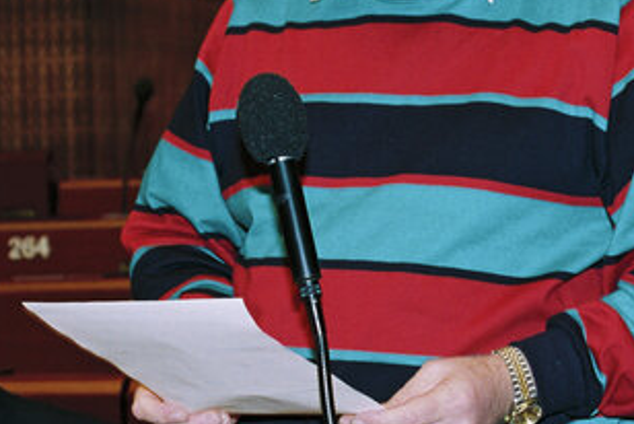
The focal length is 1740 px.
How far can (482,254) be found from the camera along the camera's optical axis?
1.65 m

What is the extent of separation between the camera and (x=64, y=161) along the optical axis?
52.7 ft

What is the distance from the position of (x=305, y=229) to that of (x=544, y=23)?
1.45 feet

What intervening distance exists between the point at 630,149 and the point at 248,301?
1.37 ft

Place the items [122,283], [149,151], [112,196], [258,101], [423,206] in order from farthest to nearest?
[149,151] > [112,196] > [122,283] > [423,206] > [258,101]

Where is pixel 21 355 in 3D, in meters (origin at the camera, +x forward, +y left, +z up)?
(5.32, 0.90, -0.44)

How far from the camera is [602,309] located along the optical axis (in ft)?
5.16

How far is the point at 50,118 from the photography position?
16.1 metres

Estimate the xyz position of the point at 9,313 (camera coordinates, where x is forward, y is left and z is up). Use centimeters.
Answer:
(528, 93, -31)

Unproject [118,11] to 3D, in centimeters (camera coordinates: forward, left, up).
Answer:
(1602, 183, 185)

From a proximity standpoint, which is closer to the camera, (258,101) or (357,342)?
(258,101)

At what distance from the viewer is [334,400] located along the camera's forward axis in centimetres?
143

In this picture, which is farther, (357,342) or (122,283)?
(122,283)

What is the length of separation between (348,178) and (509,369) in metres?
0.28

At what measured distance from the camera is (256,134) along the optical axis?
4.46 feet

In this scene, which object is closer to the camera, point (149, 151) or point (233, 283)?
point (233, 283)

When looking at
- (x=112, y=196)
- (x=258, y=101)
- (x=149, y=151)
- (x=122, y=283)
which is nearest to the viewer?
(x=258, y=101)

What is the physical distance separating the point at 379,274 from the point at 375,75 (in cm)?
20

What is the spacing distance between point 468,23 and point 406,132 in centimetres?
13

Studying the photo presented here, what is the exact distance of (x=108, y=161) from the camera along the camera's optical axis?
52.8ft

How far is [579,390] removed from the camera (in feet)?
5.01

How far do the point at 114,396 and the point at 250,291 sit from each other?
1.56m

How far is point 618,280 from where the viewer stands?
167 centimetres
